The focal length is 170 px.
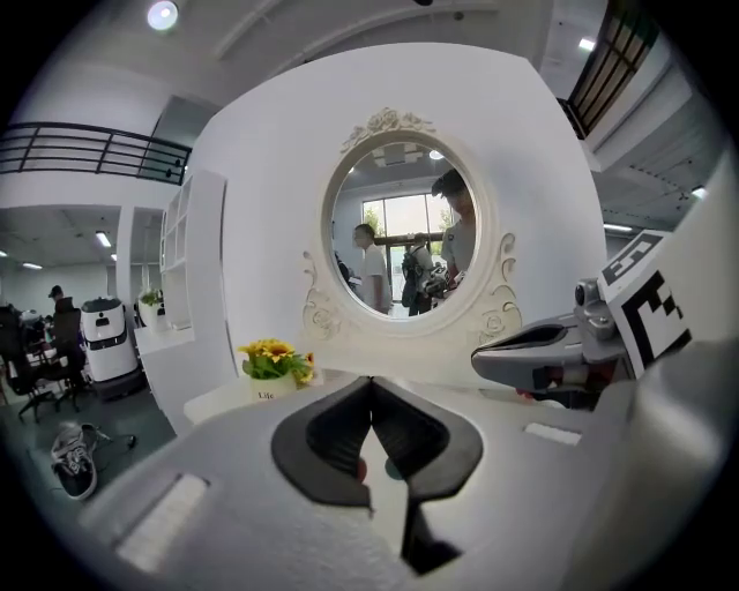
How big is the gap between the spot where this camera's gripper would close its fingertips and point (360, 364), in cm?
44.6

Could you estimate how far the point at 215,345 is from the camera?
93.3 cm

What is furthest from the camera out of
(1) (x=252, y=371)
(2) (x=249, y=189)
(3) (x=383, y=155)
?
(2) (x=249, y=189)

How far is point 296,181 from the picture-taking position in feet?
2.115

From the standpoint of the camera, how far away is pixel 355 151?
0.469 meters

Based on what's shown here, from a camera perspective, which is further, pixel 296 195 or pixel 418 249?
pixel 296 195

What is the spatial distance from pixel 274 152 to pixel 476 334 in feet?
3.918

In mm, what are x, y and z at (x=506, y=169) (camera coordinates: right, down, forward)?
(389, -355, 353)

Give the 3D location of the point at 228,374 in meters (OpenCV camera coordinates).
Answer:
(-1.029, 0.589, 1.000)

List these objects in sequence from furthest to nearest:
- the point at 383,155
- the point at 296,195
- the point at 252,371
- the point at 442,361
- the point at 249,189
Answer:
the point at 249,189 → the point at 296,195 → the point at 383,155 → the point at 442,361 → the point at 252,371

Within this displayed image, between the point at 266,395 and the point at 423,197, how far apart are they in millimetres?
673

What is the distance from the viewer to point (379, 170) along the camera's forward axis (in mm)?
492

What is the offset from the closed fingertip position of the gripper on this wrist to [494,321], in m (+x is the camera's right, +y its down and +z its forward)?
(0.297, 0.013, 0.258)

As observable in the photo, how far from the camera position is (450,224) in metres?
0.432

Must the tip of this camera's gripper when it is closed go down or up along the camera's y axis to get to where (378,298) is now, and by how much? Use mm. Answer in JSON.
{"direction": "up", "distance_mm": 40}

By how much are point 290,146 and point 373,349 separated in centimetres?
98.6

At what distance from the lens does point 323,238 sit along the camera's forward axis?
1.750 ft

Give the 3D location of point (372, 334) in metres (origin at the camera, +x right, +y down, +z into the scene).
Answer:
(0.010, 0.119, 0.508)

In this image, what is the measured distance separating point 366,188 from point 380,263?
0.254 metres

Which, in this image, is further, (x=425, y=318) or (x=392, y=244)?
(x=392, y=244)

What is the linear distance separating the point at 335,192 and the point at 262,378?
0.591m

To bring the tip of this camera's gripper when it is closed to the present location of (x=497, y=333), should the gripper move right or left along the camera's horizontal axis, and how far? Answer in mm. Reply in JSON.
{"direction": "right", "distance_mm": 311}

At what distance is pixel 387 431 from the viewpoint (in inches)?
3.31

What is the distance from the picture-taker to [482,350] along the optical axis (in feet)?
0.479

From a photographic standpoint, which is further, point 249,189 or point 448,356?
point 249,189

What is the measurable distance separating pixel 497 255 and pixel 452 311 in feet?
0.580

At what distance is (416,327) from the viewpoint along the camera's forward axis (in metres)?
0.447
